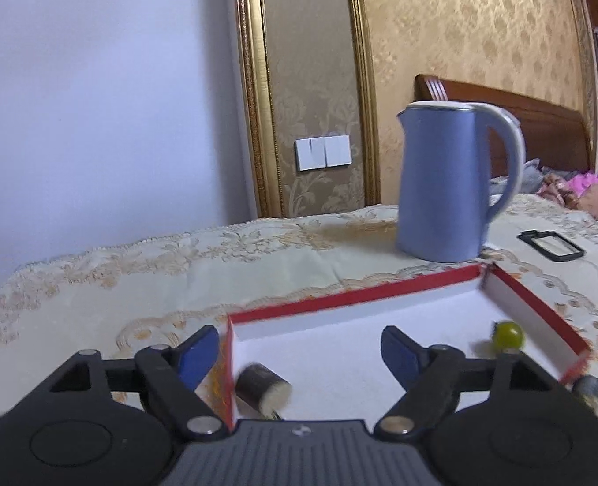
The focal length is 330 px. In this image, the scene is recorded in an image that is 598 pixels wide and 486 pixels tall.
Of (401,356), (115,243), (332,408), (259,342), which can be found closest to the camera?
(401,356)

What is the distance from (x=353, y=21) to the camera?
0.84m

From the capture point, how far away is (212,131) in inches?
34.82

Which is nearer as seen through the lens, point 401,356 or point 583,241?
point 401,356

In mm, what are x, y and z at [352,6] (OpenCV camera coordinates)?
(163, -736, 818)

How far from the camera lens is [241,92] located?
808 mm

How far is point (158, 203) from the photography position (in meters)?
0.89

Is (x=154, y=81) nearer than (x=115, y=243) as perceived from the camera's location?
Yes

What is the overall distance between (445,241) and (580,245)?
0.31 m

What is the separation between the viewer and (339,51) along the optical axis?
85.8 centimetres

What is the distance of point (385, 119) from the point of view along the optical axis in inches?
40.88

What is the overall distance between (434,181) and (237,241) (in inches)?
13.88

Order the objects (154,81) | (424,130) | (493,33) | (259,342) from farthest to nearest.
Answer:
1. (493,33)
2. (154,81)
3. (424,130)
4. (259,342)

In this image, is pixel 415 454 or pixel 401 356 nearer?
pixel 415 454

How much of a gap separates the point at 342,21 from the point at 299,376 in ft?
3.19

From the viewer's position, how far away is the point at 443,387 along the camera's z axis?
0.07m

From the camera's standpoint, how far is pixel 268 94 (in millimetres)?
811

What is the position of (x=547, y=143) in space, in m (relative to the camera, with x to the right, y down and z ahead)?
(1.359, -0.554, 1.357)

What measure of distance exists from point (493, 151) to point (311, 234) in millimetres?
1010

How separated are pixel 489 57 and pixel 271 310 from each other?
1532 mm

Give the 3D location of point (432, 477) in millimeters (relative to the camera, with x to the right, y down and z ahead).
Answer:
(24, 42, 44)

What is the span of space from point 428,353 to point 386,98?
1086mm

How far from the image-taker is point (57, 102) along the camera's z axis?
0.67m
